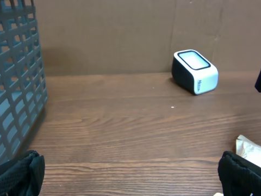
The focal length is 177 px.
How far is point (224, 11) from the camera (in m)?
0.526
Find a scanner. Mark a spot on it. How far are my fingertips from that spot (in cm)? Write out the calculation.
Where the fingertips would meet: at (123, 160), depth ~ 9.5 cm
Scanner: at (195, 70), depth ~ 46.2 cm
Ahead = object depth - fingertip depth = 46.2 - 9.5 = 36.7 cm
Right of the fingertips ~ 18.7 cm
Down from the fingertips ~ -10.5 cm
Total distance = sqrt(ahead**2 + right**2 + down**2) = sqrt(36.7**2 + 18.7**2 + (-10.5)**2) = 42.5 cm
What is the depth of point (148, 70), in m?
0.622
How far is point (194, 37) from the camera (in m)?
0.565
